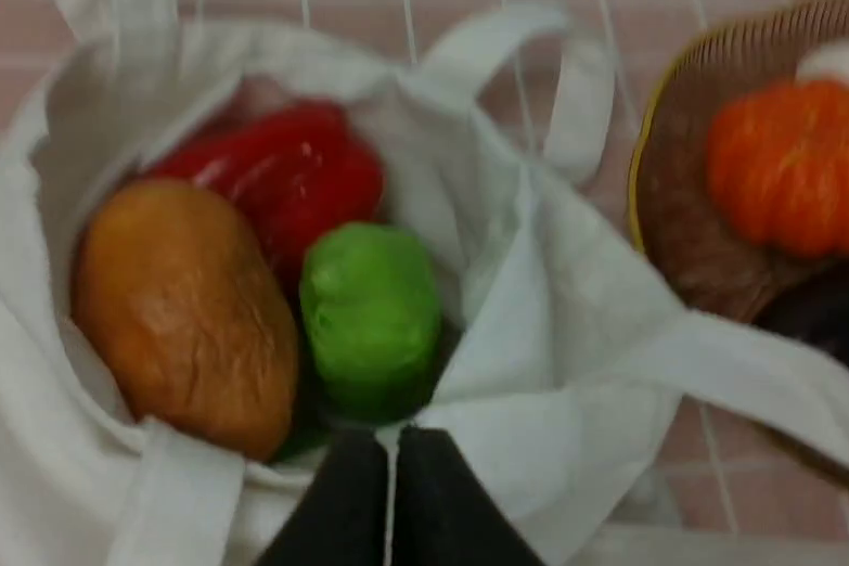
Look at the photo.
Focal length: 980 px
Before the grasp: does the potato fit within a 89 millimetres grip aperture? Answer yes or no. Yes
What is the longest dimension of the potato in mm? No need to be exact. Spell it out. Eighty millimetres
Any idea how wide the light-green gourd is in mm? No need to be exact. Spell it out. Thirty-eight millimetres
Out of the light-green gourd and the orange speckled pumpkin, which one is the farther away? The orange speckled pumpkin
How far from the camera would you say the potato is in mm? No need to be exact. Spell it out. Two hundred forty-four millimetres
How far off is the bag from whoever took this picture in mm? No need to be exact. Spell it out. Two hundred twenty-seven millimetres
